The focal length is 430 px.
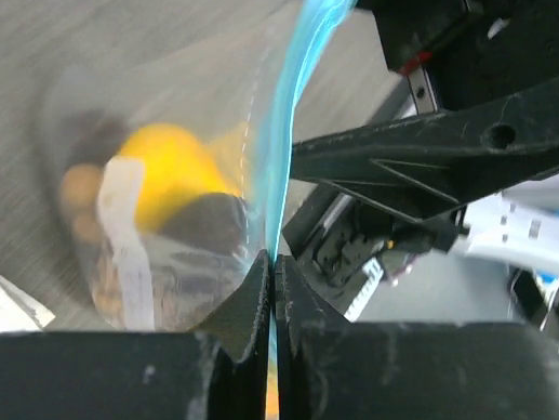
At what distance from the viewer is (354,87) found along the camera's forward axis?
563 millimetres

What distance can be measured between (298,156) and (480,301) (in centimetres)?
69.7

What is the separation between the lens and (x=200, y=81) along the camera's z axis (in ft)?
1.409

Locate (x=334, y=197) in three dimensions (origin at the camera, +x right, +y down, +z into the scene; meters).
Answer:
(0.072, -0.016, 0.555)

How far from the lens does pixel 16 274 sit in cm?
33.9

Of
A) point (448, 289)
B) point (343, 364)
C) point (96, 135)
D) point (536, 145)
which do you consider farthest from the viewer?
point (448, 289)

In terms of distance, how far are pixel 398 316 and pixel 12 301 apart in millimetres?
484

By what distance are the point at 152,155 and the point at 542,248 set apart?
1.233 ft

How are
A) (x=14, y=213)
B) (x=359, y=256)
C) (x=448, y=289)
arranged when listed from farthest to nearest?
(x=448, y=289)
(x=359, y=256)
(x=14, y=213)

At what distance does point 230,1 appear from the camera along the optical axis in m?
0.455

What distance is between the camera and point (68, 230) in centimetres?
36.1

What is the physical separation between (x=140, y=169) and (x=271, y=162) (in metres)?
0.139

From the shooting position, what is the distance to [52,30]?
0.355m

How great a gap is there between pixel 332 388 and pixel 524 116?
0.133 meters

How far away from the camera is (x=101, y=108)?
37.8 cm

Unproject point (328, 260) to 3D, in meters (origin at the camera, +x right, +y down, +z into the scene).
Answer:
(0.060, 0.061, 0.520)

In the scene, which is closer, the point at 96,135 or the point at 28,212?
the point at 28,212

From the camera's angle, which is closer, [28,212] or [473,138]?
[473,138]

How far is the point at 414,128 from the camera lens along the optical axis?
5.80 inches

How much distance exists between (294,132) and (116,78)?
0.206 metres

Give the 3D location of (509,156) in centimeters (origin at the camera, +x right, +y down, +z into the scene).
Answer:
(8.3, -1.9, 15.1)

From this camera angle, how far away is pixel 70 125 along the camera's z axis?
363 mm

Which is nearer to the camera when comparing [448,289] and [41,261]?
[41,261]
